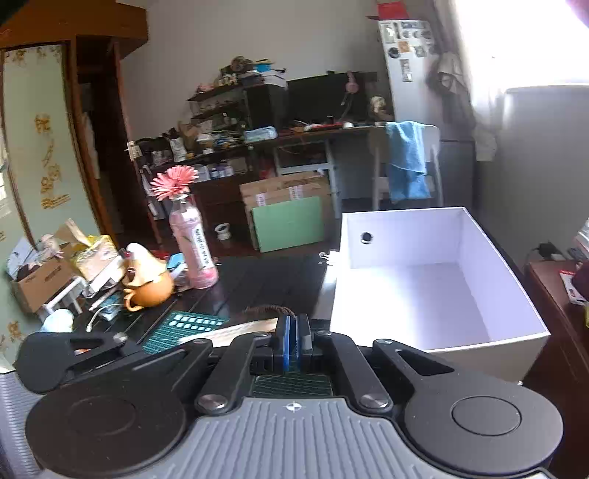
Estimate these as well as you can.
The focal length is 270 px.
Question: Pixel (x=310, y=234) vs pixel (x=184, y=176): is the first one nearer the camera? (Y/N)
Answer: N.

Question: Estimate how far from the lens pixel (x=91, y=98) is. (in cm)
Answer: Around 189 cm.

Question: In the actual world, pixel (x=389, y=376) is how far from pixel (x=376, y=74) (cm)?
Answer: I get 220 cm.

Question: Seen from the camera, which is farther off, pixel (x=498, y=171) or pixel (x=376, y=74)?
Answer: pixel (x=376, y=74)

Question: Find which of pixel (x=389, y=376) and pixel (x=145, y=103) lies farther from the camera.
Answer: It would be pixel (x=145, y=103).

